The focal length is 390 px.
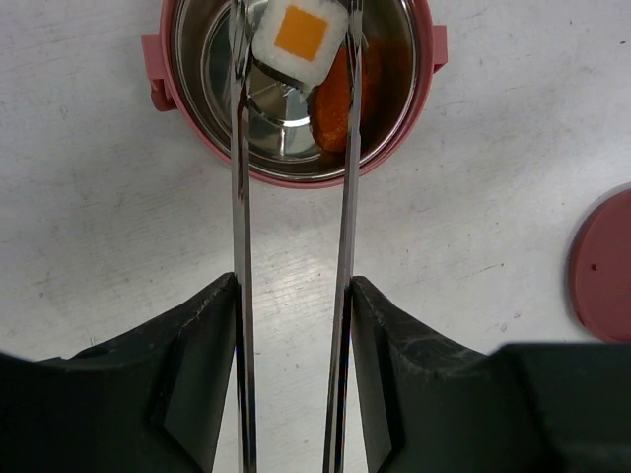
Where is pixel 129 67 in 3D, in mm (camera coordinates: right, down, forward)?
(-113, -109, 242)

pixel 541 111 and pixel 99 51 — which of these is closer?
pixel 99 51

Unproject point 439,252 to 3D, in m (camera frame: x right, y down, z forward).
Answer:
(0.103, 0.010, 0.304)

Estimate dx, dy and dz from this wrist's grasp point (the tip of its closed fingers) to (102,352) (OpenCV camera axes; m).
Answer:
(-0.035, 0.005, -0.074)

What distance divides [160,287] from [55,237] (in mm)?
73

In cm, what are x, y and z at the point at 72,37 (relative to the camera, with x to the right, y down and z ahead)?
(-14.4, -12.4, 23.4)

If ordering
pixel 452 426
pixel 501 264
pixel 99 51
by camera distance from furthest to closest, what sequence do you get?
pixel 501 264
pixel 99 51
pixel 452 426

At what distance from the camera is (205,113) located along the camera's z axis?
0.216 m

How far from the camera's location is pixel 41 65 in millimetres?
233

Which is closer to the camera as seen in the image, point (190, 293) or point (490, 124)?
point (190, 293)

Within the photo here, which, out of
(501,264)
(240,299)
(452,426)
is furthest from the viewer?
(501,264)

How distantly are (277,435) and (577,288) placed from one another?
278mm

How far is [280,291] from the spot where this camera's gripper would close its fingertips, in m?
0.137

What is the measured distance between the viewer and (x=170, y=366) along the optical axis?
2.98 inches

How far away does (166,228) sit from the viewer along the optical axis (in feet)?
0.858

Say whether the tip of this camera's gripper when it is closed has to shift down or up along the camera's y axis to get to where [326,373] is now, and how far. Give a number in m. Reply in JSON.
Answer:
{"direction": "down", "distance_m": 0.087}

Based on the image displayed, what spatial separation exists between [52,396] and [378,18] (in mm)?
256

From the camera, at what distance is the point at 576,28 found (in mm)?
297

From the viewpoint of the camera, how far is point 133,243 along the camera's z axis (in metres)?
0.259

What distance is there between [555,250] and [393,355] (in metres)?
0.316

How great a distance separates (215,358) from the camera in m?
0.111

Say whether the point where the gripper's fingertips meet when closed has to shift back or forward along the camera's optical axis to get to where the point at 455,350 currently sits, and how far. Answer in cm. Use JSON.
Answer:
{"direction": "back", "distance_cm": 7.3}

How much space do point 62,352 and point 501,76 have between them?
0.374 meters

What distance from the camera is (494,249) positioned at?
0.313 m

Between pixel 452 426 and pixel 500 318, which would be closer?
pixel 452 426

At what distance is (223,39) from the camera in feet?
0.778

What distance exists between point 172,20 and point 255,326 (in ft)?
0.652
